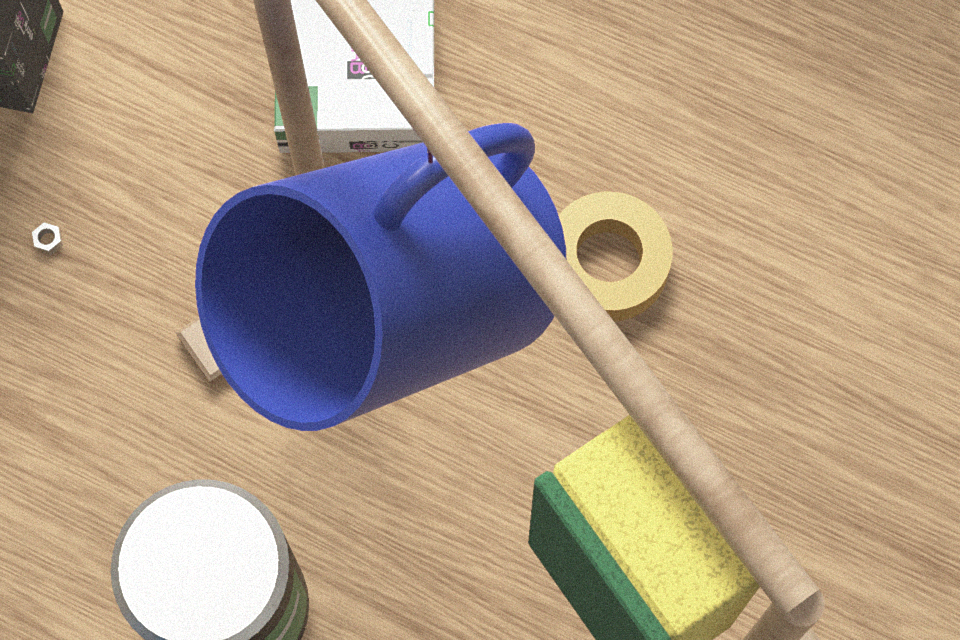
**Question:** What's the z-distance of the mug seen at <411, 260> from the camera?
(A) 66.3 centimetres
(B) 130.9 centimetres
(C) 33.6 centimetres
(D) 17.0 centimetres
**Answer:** A

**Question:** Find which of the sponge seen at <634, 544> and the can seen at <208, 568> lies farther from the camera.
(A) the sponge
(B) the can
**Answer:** B

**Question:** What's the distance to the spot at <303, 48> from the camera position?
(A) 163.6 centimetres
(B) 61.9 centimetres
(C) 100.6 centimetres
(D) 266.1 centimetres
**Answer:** C

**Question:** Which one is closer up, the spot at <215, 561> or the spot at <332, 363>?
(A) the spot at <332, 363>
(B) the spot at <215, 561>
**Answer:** A

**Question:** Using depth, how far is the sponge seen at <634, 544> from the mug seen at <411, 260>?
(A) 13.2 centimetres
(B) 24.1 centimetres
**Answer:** A

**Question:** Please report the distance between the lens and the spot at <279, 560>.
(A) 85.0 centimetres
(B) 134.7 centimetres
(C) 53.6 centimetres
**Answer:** A

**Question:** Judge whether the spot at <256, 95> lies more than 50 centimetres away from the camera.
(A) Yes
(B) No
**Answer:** A

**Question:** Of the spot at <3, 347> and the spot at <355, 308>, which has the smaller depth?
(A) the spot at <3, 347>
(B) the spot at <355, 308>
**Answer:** B

